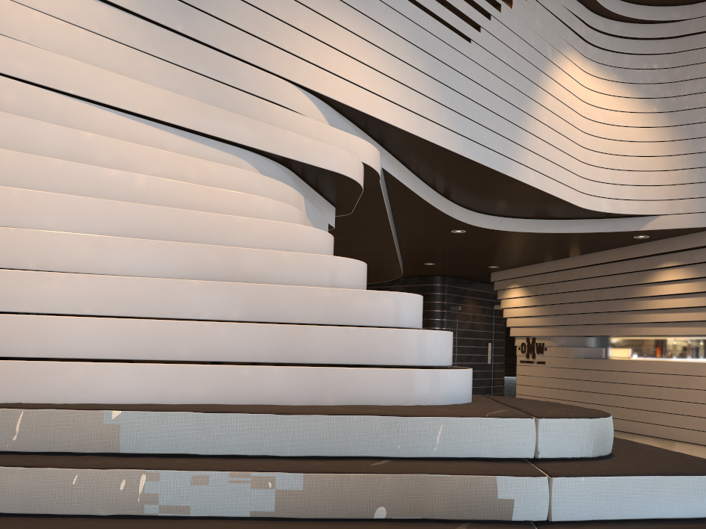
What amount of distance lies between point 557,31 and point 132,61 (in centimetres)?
546

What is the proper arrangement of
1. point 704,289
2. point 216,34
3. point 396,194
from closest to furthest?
point 216,34 → point 396,194 → point 704,289

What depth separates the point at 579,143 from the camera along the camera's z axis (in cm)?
789

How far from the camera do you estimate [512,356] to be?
12615 mm

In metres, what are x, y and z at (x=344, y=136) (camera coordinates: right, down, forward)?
(-0.06, -0.90, 4.80)

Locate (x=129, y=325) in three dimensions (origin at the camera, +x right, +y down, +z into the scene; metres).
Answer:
(-0.92, 0.25, 2.72)

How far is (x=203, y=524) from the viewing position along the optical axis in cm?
214

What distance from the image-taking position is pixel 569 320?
10.9m

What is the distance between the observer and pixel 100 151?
327 cm

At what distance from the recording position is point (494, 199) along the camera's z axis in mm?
7594

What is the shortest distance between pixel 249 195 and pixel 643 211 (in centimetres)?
612

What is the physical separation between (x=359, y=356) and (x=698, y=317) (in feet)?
23.3

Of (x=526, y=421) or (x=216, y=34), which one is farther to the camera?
(x=216, y=34)

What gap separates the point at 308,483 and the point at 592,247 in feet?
27.3

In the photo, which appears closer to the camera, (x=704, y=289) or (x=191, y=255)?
(x=191, y=255)

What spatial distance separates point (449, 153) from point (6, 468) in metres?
4.57

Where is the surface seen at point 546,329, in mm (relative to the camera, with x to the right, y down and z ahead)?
(3376, 1130, 11443)

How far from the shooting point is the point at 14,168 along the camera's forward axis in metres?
2.94

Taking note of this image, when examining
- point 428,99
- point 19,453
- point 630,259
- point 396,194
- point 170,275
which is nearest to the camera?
point 19,453

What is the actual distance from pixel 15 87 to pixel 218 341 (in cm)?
151

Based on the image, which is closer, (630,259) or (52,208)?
(52,208)

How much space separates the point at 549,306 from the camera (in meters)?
11.3

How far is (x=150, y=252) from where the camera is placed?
295 cm
